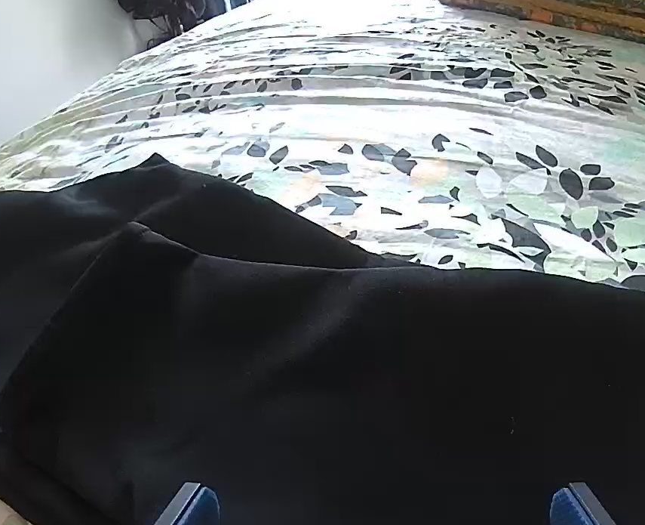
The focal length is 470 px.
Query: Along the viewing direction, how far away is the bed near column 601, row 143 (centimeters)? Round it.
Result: 38
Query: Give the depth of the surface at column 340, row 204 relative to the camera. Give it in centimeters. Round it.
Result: 31
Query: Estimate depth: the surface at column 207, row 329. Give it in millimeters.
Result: 204
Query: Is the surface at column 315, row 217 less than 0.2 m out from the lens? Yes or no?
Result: no
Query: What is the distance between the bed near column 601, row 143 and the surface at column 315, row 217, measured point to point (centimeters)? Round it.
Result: 30
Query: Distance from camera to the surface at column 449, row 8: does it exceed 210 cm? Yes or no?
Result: no
